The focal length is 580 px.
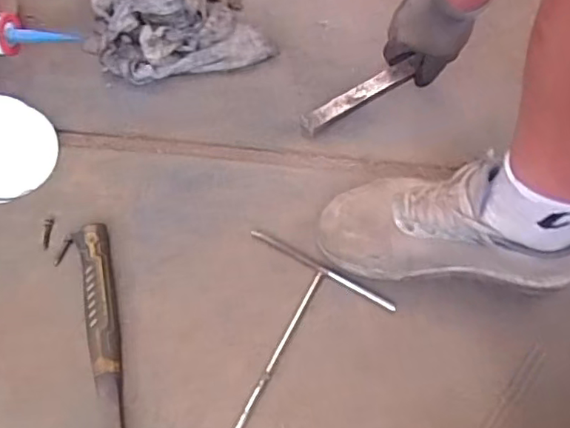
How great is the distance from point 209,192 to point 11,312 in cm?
26.9

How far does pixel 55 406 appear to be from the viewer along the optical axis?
24.07 inches

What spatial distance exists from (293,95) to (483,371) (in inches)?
16.47

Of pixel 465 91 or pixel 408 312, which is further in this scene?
pixel 465 91

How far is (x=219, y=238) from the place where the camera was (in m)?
0.70

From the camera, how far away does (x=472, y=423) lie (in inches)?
25.52

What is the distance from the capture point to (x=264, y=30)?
851mm

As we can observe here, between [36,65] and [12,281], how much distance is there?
0.31 m

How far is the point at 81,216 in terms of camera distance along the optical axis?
0.69 meters

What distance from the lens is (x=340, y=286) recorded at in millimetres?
684

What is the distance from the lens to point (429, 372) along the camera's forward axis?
0.66 m

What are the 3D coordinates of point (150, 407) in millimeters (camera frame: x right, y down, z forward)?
(-144, 203, 618)

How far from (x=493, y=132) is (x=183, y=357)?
500 millimetres

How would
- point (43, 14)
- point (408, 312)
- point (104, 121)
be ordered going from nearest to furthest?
point (408, 312) → point (104, 121) → point (43, 14)

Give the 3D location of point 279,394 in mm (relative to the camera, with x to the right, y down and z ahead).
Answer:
(-9, 189, 630)

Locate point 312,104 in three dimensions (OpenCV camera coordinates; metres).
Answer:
(0.035, -0.154, 0.808)

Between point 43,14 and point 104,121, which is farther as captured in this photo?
point 43,14

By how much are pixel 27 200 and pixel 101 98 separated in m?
0.18

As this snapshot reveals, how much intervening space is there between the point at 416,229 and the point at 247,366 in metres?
0.23

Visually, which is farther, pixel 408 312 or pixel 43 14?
pixel 43 14

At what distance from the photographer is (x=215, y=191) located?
73.2 cm

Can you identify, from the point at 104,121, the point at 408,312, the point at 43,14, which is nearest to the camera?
the point at 408,312

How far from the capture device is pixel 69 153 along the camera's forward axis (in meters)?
0.74
